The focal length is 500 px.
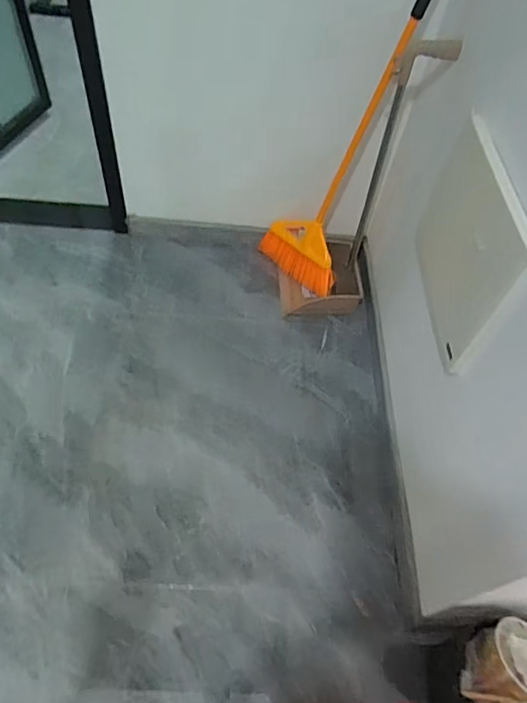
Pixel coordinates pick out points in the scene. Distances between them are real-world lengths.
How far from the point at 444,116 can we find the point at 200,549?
117.3 centimetres

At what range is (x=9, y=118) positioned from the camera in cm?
201.7

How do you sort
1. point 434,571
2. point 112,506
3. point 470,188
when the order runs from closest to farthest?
1. point 470,188
2. point 434,571
3. point 112,506

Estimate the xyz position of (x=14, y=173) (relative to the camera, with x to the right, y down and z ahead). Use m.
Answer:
(-1.045, -0.748, 2.079)

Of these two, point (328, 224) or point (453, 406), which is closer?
point (453, 406)

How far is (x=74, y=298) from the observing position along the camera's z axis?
1598 millimetres

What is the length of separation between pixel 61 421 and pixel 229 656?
2.402 ft

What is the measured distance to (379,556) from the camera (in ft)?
4.020

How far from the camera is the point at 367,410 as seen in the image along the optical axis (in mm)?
1428

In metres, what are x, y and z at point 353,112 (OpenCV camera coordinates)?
(0.286, -0.758, 1.574)

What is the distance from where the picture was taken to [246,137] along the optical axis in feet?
5.568

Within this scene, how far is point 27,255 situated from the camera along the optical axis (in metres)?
1.698

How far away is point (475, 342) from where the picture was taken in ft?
3.021

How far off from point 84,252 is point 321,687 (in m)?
1.447

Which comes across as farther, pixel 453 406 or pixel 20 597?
pixel 20 597

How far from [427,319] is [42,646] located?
1.116 metres

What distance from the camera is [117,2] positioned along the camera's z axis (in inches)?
57.92

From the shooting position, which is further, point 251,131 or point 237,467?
point 251,131

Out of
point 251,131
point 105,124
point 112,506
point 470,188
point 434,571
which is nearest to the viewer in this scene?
point 470,188

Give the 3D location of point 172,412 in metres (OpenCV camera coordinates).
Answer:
(-0.259, 0.172, 1.407)

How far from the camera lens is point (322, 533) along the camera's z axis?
48.92 inches

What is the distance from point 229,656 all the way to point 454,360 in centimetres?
80.2

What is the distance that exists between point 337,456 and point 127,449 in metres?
0.569
